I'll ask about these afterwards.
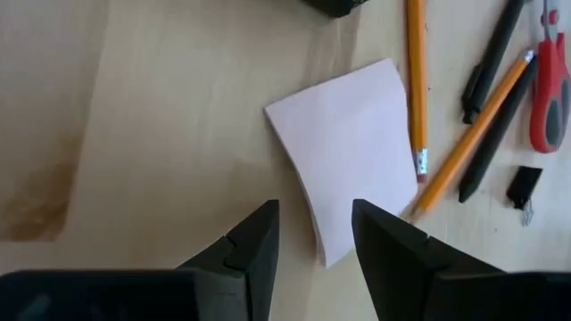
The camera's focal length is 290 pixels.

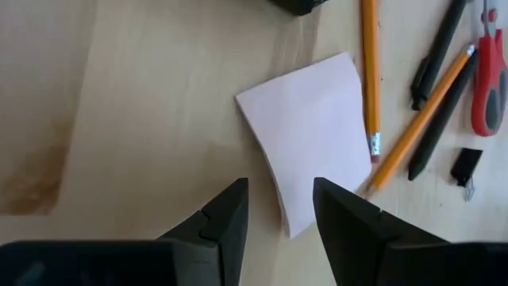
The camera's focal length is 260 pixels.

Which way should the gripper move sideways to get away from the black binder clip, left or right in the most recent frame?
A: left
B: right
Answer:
A: left
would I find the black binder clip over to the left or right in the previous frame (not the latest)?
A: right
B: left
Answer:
A: right
